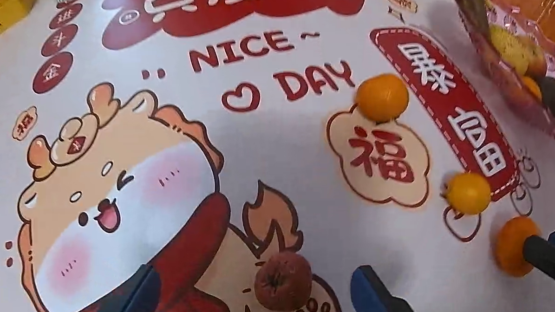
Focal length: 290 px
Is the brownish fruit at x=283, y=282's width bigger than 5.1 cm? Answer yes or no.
no

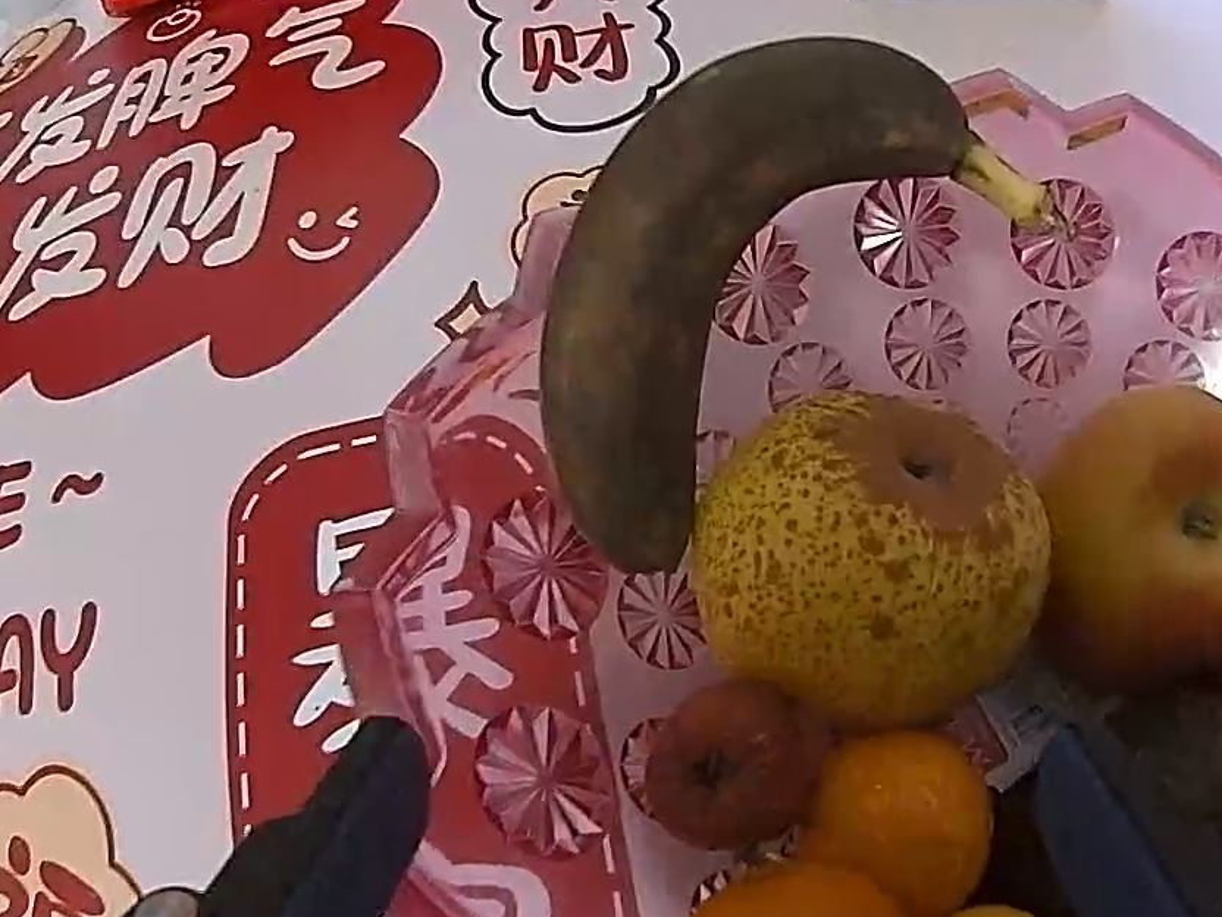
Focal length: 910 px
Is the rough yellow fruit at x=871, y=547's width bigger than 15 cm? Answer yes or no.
no

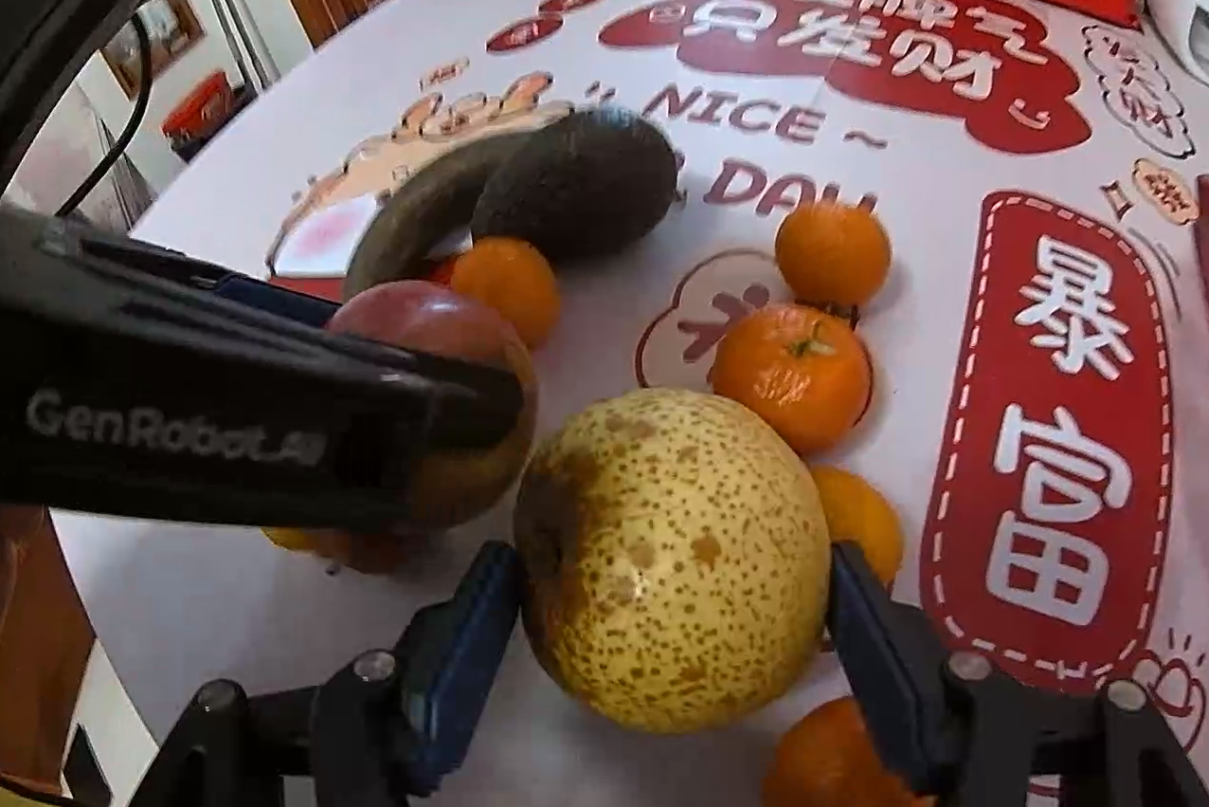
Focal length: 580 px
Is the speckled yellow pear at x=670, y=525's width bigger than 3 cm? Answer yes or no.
yes

